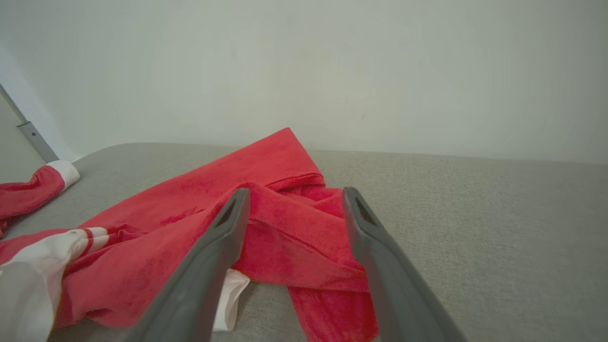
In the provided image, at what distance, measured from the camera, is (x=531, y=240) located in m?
0.182

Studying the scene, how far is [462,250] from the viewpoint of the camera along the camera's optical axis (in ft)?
0.591

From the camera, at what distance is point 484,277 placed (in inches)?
6.30

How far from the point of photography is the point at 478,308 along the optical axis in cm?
14.4

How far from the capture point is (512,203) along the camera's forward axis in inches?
8.58

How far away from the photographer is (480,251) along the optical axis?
17.8 centimetres

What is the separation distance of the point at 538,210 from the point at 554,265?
0.220 feet

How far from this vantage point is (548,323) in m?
0.132

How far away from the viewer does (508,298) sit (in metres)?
0.147

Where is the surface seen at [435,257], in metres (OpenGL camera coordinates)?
(0.102, -0.068, -0.177)

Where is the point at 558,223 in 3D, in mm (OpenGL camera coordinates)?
(227, -48, -194)
